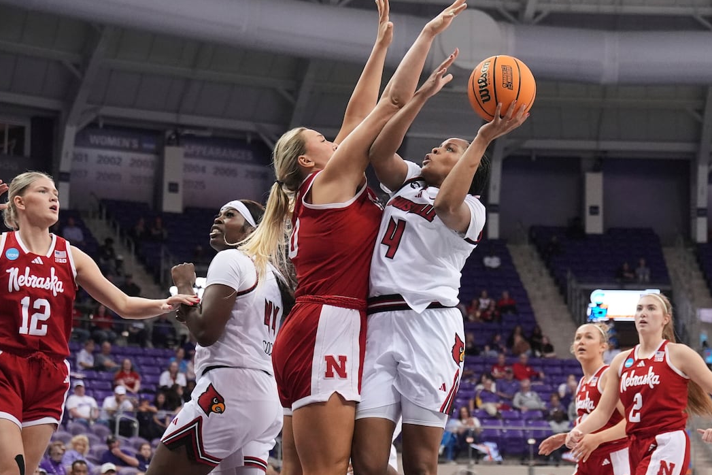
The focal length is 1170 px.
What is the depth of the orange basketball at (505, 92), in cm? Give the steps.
Endpoints: (467, 88), (536, 88)
True span: about 29.4 cm
Span in pixels = 536 - 467 = 69 px
Depth = focal length * true span / span in pixels = 1170 * 29.4 / 69 = 498.5 cm
